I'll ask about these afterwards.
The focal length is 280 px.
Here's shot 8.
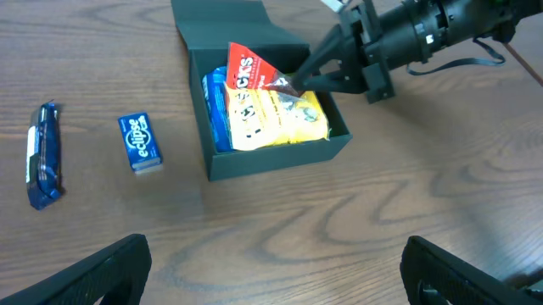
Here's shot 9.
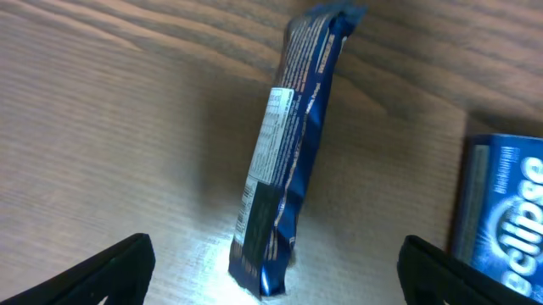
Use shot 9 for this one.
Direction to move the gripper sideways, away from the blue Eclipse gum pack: left.
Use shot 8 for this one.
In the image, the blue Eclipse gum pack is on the left.
